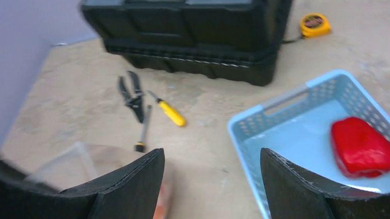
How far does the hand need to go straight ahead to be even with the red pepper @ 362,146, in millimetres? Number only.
98
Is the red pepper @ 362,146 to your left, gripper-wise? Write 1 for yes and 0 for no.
0
